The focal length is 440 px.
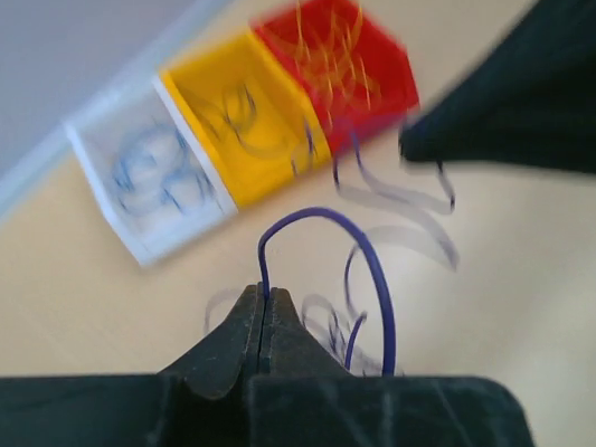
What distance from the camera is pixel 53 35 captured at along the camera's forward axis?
50.7 centimetres

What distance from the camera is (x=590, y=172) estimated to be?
0.558 ft

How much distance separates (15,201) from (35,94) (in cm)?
14.4

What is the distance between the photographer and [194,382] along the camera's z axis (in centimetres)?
6.9

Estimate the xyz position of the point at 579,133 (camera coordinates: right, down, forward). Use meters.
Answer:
(0.100, -0.032, 0.158)

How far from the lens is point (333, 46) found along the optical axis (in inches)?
22.42

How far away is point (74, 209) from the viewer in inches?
21.53

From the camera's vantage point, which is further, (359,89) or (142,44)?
(142,44)

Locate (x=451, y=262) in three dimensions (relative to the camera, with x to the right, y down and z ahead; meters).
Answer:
(0.163, 0.041, 0.469)

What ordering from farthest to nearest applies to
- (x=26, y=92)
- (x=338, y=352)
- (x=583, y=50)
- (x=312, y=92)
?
(x=26, y=92), (x=312, y=92), (x=338, y=352), (x=583, y=50)

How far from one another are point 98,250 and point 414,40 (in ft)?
1.621

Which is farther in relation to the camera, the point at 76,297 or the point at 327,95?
the point at 327,95

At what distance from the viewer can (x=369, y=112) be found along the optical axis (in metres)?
0.530

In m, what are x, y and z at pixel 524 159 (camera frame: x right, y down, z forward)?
(0.088, -0.025, 0.172)

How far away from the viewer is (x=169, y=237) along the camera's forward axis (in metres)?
0.467

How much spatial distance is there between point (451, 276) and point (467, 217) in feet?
0.240

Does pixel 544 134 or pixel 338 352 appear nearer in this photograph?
pixel 544 134

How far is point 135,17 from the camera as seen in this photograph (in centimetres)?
58.4

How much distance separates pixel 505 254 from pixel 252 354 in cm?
44.4

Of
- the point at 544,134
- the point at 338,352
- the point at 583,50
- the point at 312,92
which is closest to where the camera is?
the point at 583,50

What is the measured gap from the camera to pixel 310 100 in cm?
47.9

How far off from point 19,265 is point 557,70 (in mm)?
577

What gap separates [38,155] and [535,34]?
1.967 feet
